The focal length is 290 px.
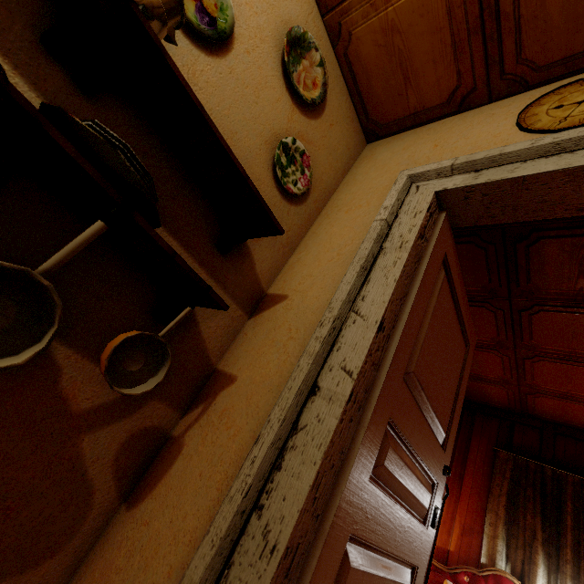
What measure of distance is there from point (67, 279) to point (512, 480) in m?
4.98

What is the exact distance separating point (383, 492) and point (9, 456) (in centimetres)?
117

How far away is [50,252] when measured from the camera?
2.86 feet

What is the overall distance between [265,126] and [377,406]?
1.36 meters

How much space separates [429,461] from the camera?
4.54 feet

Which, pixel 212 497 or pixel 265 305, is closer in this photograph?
pixel 212 497

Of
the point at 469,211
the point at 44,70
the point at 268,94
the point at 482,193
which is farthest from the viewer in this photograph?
the point at 268,94

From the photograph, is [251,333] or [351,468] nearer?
[351,468]

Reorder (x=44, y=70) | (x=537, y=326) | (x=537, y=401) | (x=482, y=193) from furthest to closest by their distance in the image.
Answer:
1. (x=537, y=401)
2. (x=537, y=326)
3. (x=482, y=193)
4. (x=44, y=70)

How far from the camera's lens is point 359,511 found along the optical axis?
90 centimetres

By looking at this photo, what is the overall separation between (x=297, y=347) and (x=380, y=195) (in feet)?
3.21

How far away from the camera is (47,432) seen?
0.89 metres

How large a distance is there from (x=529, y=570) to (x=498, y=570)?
0.95 ft

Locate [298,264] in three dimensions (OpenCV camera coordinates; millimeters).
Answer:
(36, -146, 1534)

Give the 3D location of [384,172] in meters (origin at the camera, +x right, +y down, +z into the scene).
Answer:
(0.55, -0.71, 1.74)

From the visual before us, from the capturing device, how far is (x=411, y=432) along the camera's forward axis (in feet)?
3.93

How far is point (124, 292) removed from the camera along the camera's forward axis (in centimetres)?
102

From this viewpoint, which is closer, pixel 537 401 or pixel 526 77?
pixel 526 77

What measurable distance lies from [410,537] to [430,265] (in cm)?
116

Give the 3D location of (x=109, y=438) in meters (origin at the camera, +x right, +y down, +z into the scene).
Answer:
(-0.63, 0.51, 1.01)

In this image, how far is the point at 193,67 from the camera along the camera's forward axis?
1.17 metres

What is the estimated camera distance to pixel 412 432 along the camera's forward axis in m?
1.21

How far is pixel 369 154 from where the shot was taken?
2.03 m
